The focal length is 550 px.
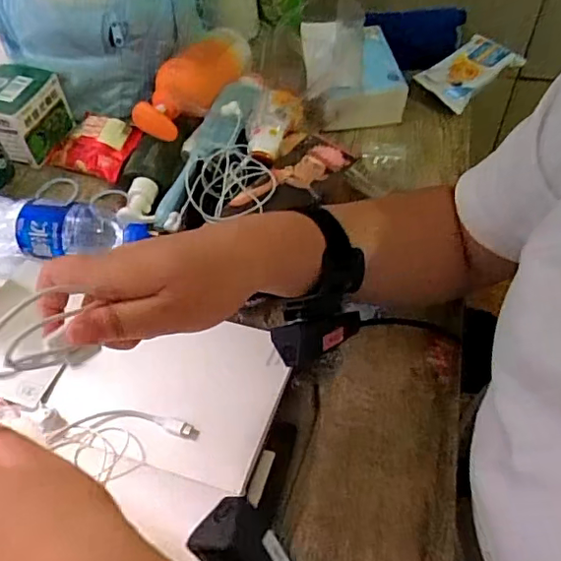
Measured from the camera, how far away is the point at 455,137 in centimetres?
65.3

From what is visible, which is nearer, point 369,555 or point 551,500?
point 551,500

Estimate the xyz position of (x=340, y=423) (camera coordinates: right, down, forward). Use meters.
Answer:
(0.048, 0.116, 0.445)

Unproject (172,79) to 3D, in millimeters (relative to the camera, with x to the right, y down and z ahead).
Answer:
(-121, -226, 618)

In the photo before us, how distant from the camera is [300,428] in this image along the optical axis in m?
0.440

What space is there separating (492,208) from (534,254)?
0.223ft

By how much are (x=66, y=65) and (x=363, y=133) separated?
0.358 m

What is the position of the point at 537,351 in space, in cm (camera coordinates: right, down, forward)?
(14.6, 4.1, 31.3)

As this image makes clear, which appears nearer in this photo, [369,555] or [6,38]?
[369,555]

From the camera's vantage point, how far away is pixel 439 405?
0.455 meters

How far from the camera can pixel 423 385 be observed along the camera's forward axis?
46.6 cm

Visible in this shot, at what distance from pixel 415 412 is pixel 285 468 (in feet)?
0.385

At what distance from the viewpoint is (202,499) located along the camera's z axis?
0.378 metres

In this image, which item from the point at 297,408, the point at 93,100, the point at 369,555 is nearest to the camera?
the point at 369,555

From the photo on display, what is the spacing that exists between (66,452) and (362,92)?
483 millimetres

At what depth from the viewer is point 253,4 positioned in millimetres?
763

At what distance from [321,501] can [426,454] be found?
0.092m

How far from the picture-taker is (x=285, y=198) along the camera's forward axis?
0.549 metres

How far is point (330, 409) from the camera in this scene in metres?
0.453

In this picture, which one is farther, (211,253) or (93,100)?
(93,100)

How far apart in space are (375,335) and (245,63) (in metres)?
0.384

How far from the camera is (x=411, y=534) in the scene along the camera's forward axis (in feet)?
1.286

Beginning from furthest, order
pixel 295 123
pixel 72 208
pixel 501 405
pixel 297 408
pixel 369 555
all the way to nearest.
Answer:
pixel 295 123 → pixel 72 208 → pixel 297 408 → pixel 369 555 → pixel 501 405
